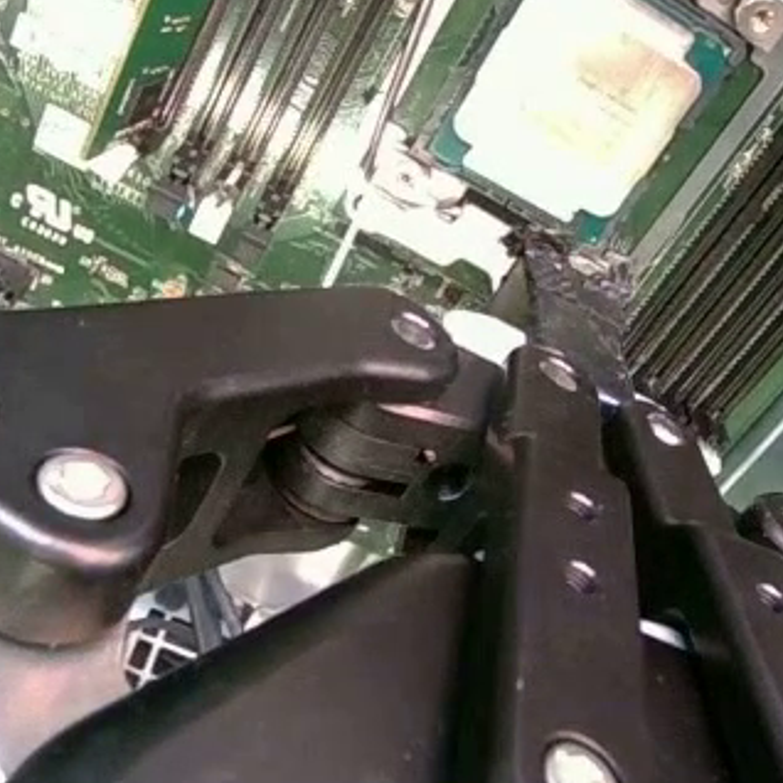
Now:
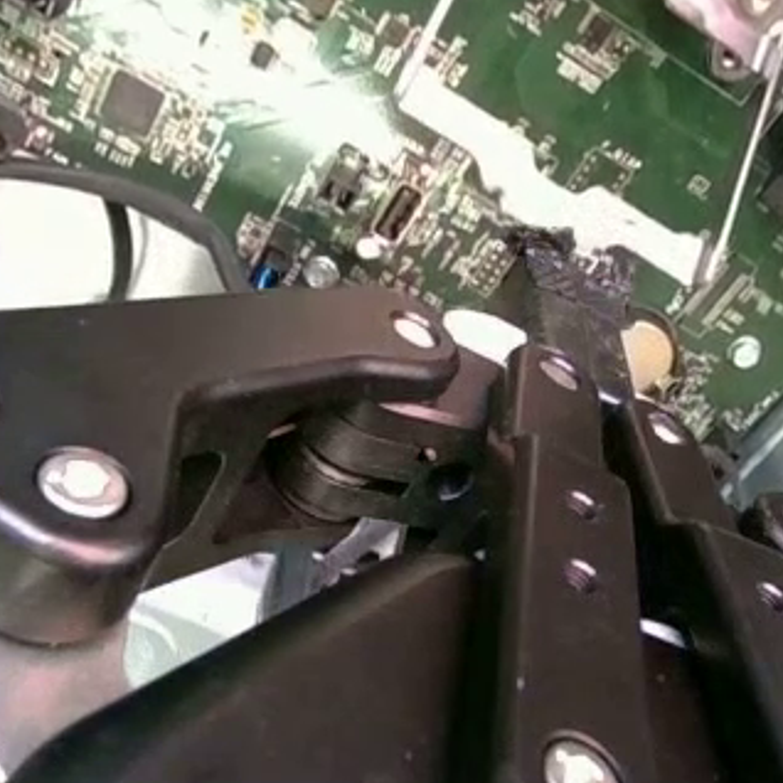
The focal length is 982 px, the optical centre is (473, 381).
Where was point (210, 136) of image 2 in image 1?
hidden
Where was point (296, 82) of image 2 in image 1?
hidden
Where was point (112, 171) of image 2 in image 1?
hidden
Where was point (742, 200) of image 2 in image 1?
hidden
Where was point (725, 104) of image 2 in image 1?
hidden
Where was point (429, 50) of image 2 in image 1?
hidden
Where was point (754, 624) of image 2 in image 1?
on the gripper
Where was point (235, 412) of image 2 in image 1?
on the gripper
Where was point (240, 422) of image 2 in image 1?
on the gripper
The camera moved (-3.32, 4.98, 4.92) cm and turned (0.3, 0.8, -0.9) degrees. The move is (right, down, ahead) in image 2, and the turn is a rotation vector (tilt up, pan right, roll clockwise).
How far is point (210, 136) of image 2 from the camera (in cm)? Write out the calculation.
Same point in image 1: hidden, so can't triangulate
Estimated depth ≈ 20.7 cm
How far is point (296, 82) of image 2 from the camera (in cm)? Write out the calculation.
Same point in image 1: hidden, so can't triangulate
Estimated depth ≈ 20.1 cm
